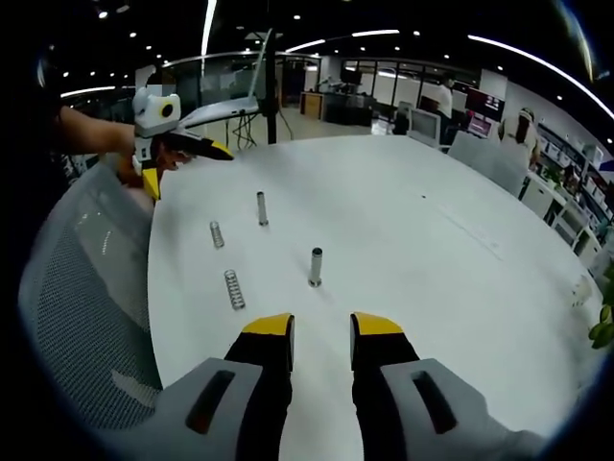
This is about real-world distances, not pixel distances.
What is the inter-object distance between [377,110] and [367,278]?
5.924 m

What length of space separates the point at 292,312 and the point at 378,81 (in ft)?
21.677

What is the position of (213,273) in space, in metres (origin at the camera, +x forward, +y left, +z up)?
(0.246, 0.138, -0.063)

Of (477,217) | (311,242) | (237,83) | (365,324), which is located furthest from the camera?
(237,83)

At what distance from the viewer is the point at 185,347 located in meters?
0.160

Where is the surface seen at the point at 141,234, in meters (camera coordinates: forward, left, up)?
(0.281, 0.330, -0.015)

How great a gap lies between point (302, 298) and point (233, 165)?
0.446 m

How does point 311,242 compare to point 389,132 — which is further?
point 389,132

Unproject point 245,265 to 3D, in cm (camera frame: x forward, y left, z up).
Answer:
(26.2, 9.5, -5.3)

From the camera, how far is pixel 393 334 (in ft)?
0.253

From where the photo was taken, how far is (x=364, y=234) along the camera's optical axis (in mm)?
328

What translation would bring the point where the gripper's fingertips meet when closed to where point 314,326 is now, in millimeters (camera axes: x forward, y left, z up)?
(78, 5, -46)

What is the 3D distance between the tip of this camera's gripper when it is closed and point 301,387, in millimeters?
95

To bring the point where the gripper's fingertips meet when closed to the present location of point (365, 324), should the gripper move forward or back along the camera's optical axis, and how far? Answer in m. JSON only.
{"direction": "back", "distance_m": 0.036}

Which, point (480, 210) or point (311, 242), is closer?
point (311, 242)

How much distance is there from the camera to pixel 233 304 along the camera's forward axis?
0.692 ft

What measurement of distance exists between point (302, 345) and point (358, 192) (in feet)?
1.114

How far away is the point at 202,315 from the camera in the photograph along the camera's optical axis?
0.641ft

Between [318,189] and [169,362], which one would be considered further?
[318,189]

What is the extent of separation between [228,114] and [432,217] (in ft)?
1.902

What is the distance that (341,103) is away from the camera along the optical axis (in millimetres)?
4499

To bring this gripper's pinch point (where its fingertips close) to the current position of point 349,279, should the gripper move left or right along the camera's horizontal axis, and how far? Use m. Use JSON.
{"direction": "right", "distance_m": 0.041}

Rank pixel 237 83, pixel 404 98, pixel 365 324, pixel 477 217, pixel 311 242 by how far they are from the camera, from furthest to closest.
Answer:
pixel 404 98 → pixel 237 83 → pixel 477 217 → pixel 311 242 → pixel 365 324

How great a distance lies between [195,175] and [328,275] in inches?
17.88

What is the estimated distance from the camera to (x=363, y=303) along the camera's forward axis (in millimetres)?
229

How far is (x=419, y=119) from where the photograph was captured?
79.87 inches

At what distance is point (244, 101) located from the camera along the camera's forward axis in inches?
23.11
